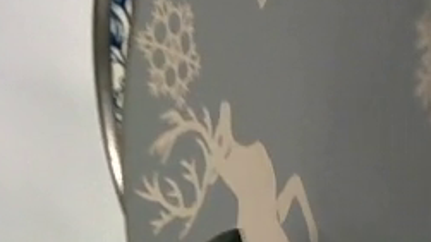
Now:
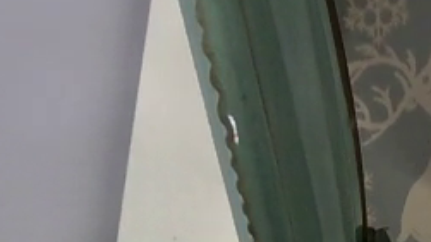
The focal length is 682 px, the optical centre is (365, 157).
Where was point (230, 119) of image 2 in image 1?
moved
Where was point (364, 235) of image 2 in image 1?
on the gripper
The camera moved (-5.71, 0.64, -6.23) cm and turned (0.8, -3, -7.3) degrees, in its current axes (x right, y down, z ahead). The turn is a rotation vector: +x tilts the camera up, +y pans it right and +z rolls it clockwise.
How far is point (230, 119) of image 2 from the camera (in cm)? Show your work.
In image 1: it moved, so can't triangulate
Estimated depth: about 8.5 cm
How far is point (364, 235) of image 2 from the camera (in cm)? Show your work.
In image 1: it moves with the camera, so can't triangulate
Estimated depth: about 12.9 cm
